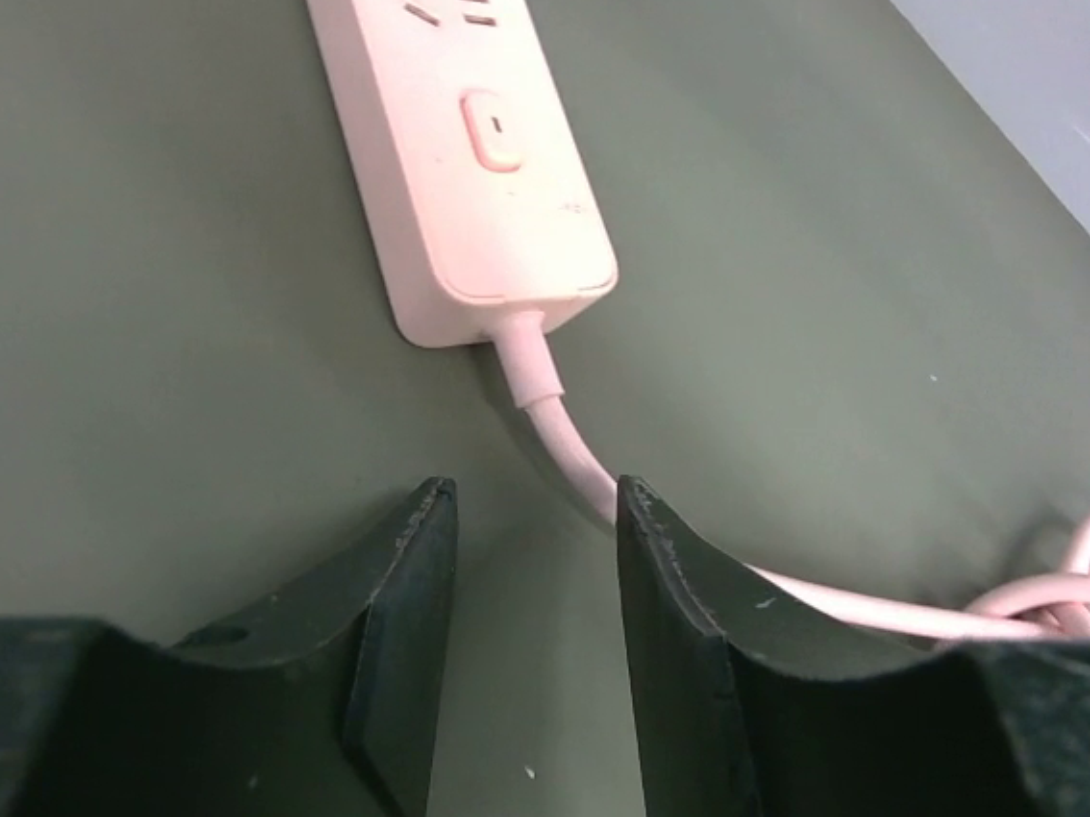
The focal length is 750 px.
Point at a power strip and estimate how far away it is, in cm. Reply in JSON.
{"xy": [487, 229], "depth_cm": 14.5}
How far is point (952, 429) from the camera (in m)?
0.242
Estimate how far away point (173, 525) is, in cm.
12.6
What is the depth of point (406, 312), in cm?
15.0
